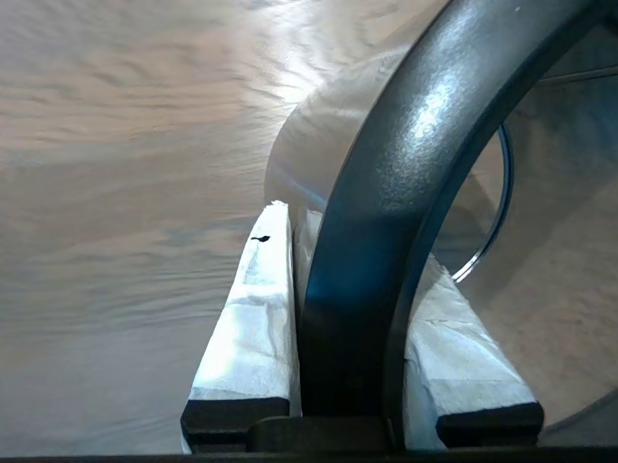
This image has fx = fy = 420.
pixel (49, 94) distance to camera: 577mm.
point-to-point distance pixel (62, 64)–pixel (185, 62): 179mm.
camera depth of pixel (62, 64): 576mm.
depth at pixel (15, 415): 587mm.
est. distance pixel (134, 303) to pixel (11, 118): 319mm.
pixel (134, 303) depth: 573mm.
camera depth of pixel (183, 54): 563mm.
